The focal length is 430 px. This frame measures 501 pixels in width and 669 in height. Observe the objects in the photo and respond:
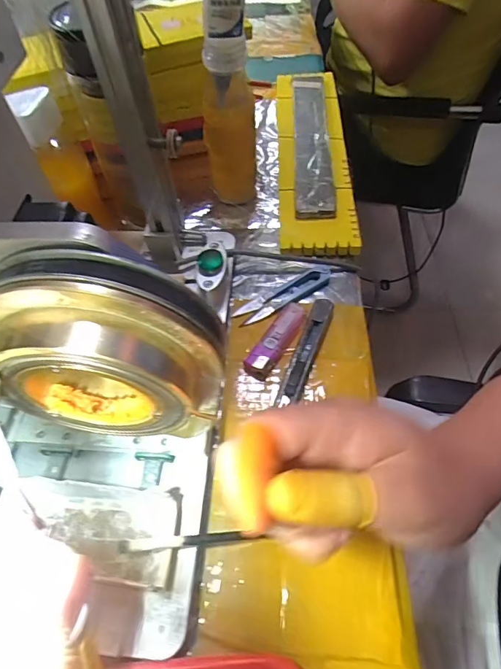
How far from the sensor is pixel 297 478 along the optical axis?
0.19 m

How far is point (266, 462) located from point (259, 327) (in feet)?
0.71

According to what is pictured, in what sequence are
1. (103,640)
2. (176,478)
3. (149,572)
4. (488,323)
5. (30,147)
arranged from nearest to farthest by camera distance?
(103,640)
(149,572)
(176,478)
(30,147)
(488,323)

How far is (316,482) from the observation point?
0.616ft

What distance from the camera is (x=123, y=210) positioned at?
480 millimetres

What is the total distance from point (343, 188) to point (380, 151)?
565 mm

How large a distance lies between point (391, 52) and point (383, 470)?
0.73 m

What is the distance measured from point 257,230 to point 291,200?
0.05m

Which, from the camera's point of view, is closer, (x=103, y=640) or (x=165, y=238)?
(x=103, y=640)

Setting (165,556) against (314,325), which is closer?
(165,556)

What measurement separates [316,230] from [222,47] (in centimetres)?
18.7

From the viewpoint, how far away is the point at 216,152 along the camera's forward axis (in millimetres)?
438

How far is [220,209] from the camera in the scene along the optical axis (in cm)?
50.2

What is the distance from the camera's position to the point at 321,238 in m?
0.44

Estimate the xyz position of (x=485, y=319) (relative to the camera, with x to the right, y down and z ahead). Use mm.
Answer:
(750, -50, 1387)

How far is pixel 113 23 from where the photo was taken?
250mm

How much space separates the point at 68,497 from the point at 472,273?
1490 millimetres

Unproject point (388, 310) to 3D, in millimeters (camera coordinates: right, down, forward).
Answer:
(437, -80, 1366)

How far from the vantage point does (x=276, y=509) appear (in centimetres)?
17.9

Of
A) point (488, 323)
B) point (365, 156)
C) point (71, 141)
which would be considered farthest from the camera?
point (488, 323)

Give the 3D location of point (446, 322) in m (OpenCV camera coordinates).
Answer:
(0.663, -0.043, 1.463)

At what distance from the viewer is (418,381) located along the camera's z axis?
53.6cm

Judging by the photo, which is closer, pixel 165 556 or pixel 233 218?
pixel 165 556
